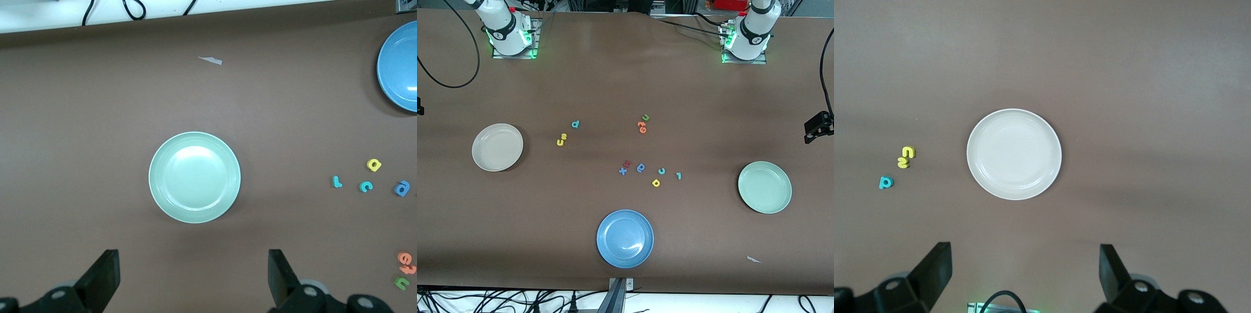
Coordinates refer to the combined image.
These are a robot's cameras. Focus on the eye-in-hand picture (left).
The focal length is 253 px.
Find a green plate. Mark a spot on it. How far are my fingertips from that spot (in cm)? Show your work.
Where the fingertips would meet: pixel (194, 254), depth ≈ 16.4 cm
Green plate: pixel (194, 178), depth ≈ 56.3 cm
Ahead = object depth - fingertip depth = 56.3 - 16.4 = 39.9 cm
Right of the fingertips ≈ -2.5 cm
Down from the fingertips ≈ -2.0 cm
Total distance = √(ahead² + right² + down²) = √(39.9² + (-2.5)² + (-2.0)²) = 40.0 cm
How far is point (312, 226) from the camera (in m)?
0.57
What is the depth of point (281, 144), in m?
0.56
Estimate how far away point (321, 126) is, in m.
0.56
